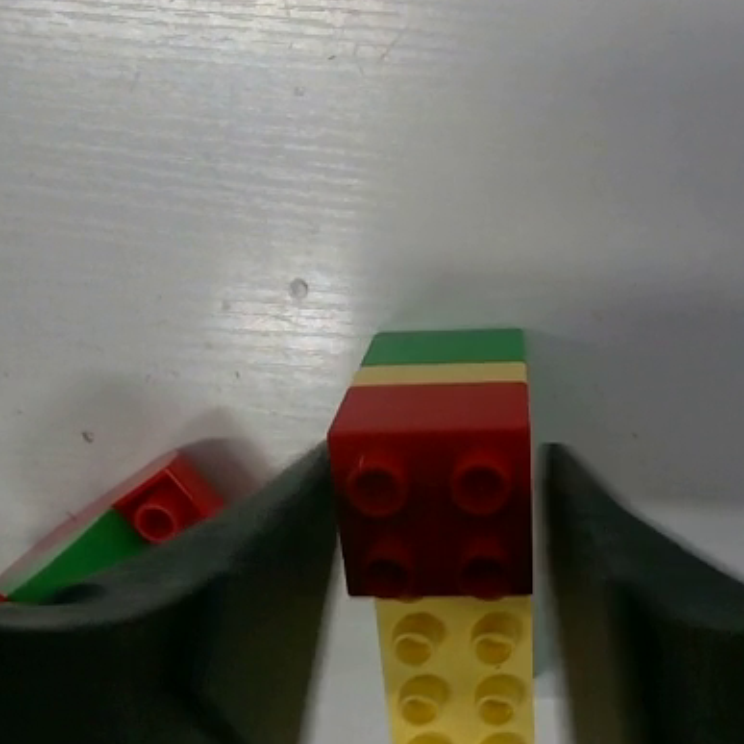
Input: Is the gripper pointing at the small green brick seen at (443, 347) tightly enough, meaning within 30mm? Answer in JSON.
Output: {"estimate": true}
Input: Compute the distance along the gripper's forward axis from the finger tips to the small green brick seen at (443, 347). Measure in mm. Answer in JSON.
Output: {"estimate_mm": 17}
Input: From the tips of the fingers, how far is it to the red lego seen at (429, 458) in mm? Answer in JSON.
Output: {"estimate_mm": 29}
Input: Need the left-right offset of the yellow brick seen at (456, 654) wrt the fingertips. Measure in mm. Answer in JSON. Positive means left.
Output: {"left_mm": -3}
